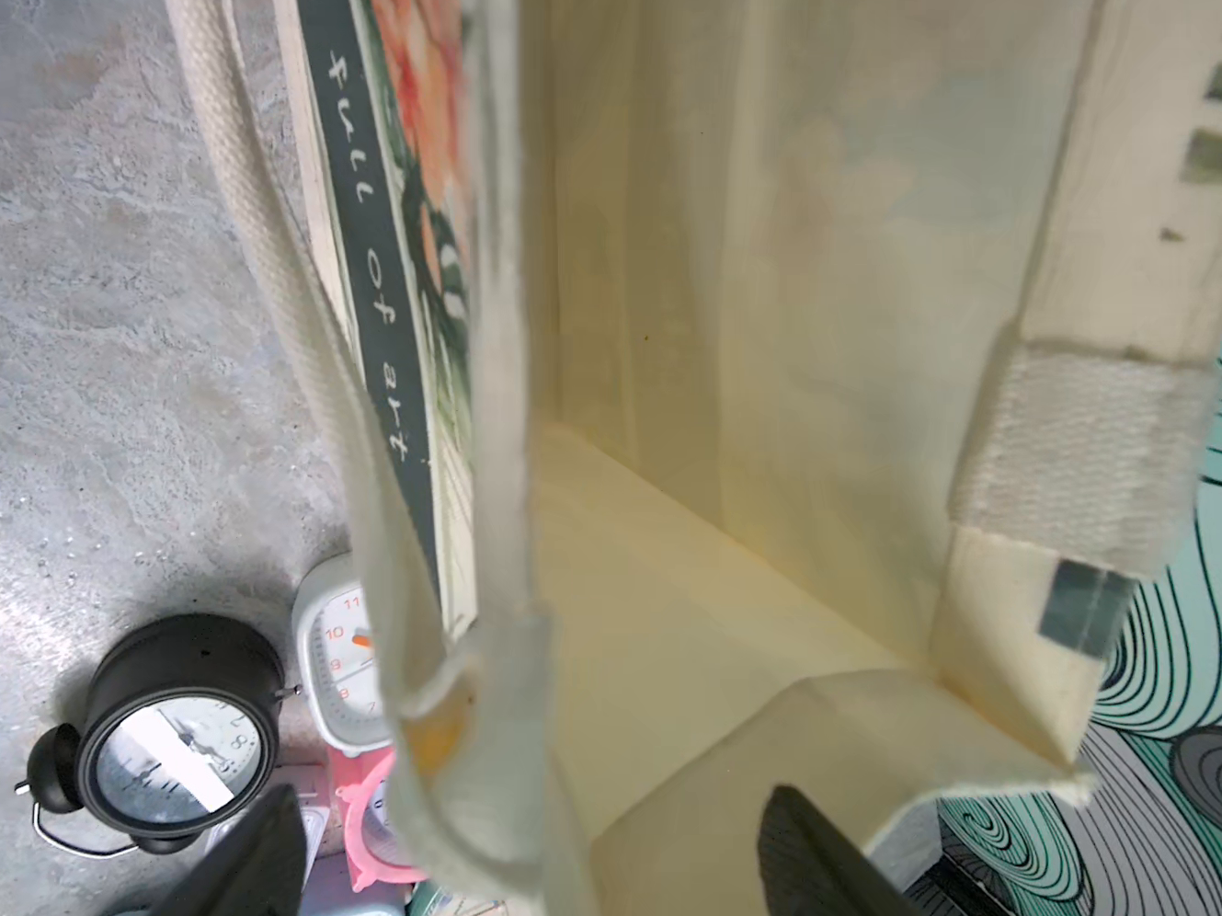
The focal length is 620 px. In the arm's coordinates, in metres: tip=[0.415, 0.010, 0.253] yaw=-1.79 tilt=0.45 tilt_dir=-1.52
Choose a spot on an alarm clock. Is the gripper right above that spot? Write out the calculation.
Alarm clock: at (166, 760)
Going straight down, the gripper lands at: (323, 402)
Offset right in the image ~ -0.091 m
Offset up in the image ~ -0.144 m
Image right, in the arm's axes = (cos(yaw), sin(yaw)) = (cos(-1.79), sin(-1.79)) = (-0.217, -0.976)
Image up, in the arm's axes = (-sin(yaw), cos(yaw)) = (0.976, -0.217)
Move = offset right * image right + offset up * image up = -0.091 * (-0.217, -0.976) + (-0.144) * (0.976, -0.217) = (-0.121, 0.120) m
Target = tip + move = (0.415, 0.010) + (-0.121, 0.120) = (0.294, 0.130) m
Distance to move = sqrt((-0.121)**2 + 0.120**2) = 0.170 m
Lined up (within 0.02 m)? 0.170 >= 0.02, so no
